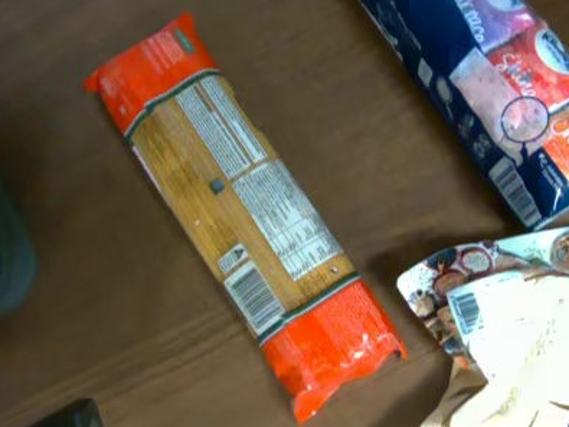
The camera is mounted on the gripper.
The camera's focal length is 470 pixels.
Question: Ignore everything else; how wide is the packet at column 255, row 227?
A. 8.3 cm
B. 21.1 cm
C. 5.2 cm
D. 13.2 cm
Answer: A. 8.3 cm

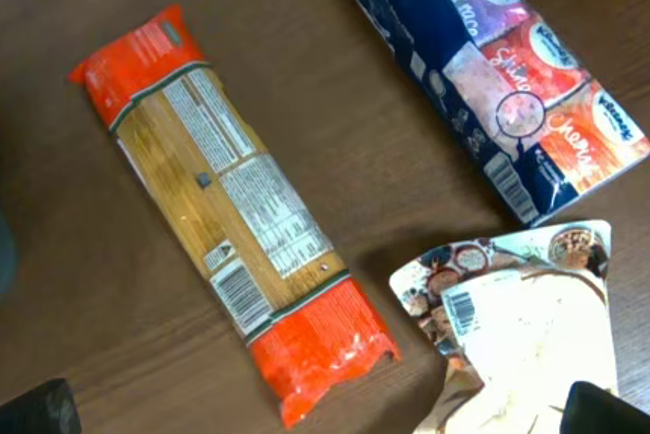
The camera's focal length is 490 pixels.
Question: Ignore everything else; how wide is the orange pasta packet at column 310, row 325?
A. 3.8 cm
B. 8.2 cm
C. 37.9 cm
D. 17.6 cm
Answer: B. 8.2 cm

